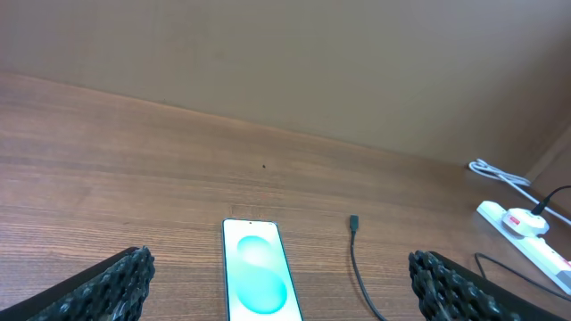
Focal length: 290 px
In this image, the depth of point (343, 230) is roughly 0.410 metres.
Between point (97, 210) and point (430, 176), the lens is nearest to point (97, 210).
Point (343, 230) and the phone seen at (259, 273) are 0.158 metres apart.
Going straight from point (185, 289) to point (407, 299) covers 0.250 metres.
